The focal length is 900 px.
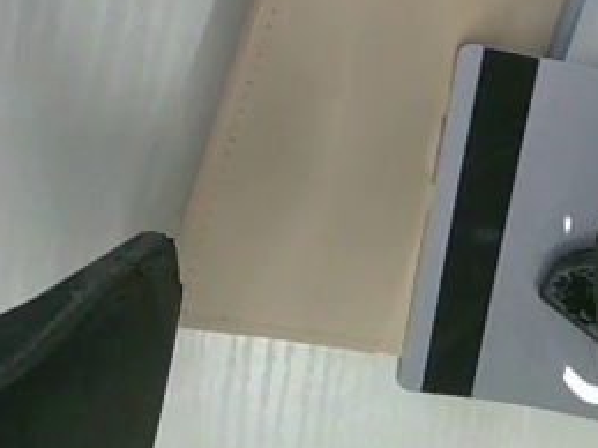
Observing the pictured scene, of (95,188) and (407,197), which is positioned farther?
(407,197)

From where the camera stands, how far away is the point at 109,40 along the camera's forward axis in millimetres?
177

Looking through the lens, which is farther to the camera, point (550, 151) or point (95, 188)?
point (550, 151)

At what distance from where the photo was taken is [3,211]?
0.580 feet

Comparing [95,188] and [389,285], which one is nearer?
[95,188]

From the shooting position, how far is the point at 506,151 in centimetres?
20.6

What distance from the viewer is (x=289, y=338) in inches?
8.15

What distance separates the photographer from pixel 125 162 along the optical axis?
18.4 centimetres

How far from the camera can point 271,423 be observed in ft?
0.692

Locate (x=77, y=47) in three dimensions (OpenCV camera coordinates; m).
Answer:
(-0.042, -0.034, 0.175)

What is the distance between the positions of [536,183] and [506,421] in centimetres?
6.8

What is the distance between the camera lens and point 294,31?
0.191 metres

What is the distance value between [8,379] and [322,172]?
118mm

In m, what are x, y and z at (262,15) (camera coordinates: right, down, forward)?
(-0.008, -0.044, 0.187)

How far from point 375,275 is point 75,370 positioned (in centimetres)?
11.5

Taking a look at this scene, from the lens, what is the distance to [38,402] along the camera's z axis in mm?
95

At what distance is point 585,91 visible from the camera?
0.204 m

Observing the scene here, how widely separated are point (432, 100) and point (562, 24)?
0.134 ft

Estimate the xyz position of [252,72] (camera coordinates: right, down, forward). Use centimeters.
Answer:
(-1.0, -3.2, 18.9)
